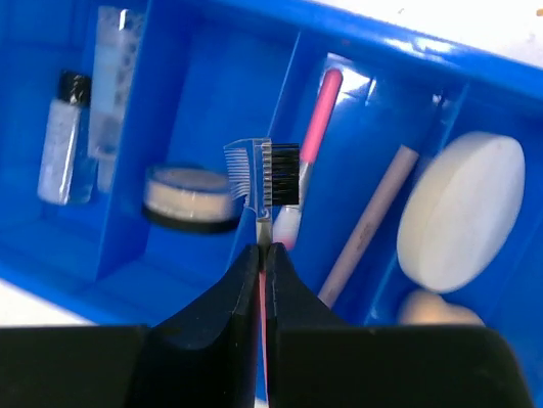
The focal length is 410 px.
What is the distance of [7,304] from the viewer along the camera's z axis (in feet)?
1.204

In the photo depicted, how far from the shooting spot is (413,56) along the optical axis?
0.528ft

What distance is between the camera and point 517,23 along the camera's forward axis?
8.64 inches

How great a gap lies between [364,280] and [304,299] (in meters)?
0.187

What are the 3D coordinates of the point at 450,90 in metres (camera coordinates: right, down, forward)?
(0.094, -0.060, 0.209)

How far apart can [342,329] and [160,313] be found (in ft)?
0.759

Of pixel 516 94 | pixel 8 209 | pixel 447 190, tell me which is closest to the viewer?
pixel 516 94

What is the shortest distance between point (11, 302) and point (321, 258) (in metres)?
0.287

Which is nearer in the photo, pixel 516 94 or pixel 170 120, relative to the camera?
pixel 516 94

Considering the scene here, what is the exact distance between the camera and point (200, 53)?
10.33 inches

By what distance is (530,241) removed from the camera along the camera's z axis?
240 mm

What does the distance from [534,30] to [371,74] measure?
0.298 feet

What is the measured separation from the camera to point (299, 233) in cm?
27.4

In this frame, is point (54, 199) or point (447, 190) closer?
point (447, 190)

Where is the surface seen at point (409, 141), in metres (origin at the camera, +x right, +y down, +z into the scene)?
(0.084, -0.038, 0.243)

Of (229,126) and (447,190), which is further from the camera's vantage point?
(229,126)

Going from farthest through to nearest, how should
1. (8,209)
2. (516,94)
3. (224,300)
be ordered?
(8,209) > (516,94) > (224,300)

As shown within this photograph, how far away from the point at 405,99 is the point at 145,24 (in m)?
0.151

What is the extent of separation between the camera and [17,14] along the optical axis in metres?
0.225

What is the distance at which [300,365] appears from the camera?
32 mm

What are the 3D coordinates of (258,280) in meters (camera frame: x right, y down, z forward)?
(-0.004, 0.021, 0.109)

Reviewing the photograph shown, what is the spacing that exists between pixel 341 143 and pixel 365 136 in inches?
0.62

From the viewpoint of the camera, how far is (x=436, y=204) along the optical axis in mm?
186
